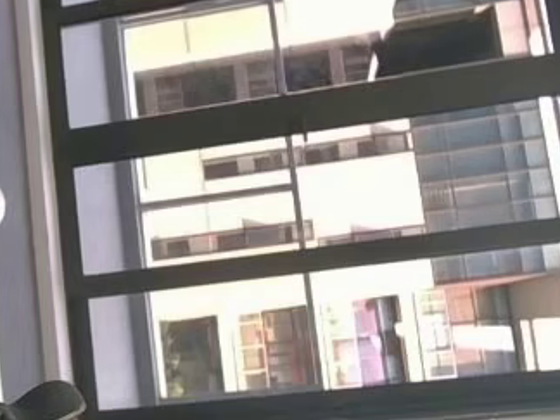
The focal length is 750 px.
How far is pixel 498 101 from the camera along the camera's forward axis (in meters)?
2.931

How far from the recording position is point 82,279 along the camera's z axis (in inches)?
117.49

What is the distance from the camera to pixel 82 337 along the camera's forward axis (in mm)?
2926

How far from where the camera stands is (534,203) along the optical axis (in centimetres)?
287.1

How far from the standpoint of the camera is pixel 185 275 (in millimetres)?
2989
